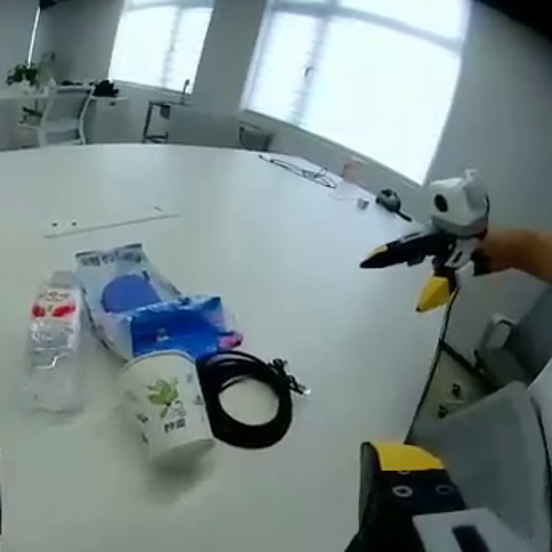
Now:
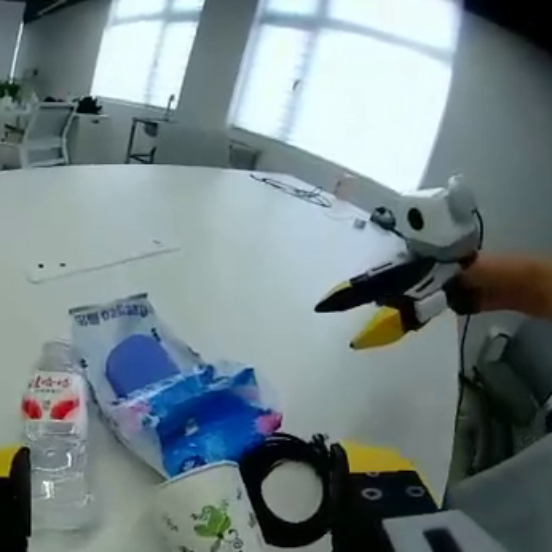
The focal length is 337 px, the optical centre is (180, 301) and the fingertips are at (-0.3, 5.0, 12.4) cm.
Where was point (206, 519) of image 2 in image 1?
[158, 390]
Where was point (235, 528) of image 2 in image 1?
[181, 401]
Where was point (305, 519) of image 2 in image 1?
[259, 423]
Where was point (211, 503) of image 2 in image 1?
[163, 378]
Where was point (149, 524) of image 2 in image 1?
[120, 410]
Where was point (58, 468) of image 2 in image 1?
[52, 357]
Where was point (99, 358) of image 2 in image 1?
[97, 289]
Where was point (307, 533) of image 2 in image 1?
[261, 437]
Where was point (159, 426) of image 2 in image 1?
[133, 325]
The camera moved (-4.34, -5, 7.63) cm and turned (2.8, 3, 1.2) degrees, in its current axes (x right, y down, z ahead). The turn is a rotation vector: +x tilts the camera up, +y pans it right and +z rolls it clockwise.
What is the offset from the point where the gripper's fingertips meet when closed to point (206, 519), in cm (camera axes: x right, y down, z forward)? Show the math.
Match in image 1: (158, 390)
Lens distortion: too large to triangulate
Estimated depth ≈ 17.2 cm
Right of the camera ≈ 1.6 cm
Down from the camera ≈ 13.2 cm
Offset = (right, down, depth) - fingertips = (1.6, 13.2, 17.2) - (-0.3, 5.0, 12.4) = (1.9, 8.2, 4.8) cm
Would closing now pinch that exact spot? no
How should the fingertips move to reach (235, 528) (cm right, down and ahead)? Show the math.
Match in image 1: (181, 401)
Lens distortion: too large to triangulate
Estimated depth ≈ 16.9 cm
Right of the camera ≈ 3.3 cm
Down from the camera ≈ 13.9 cm
Offset = (right, down, depth) - fingertips = (3.3, 13.9, 16.9) - (-0.3, 5.0, 12.4) = (3.6, 8.9, 4.5) cm
Would closing now pinch that exact spot? no
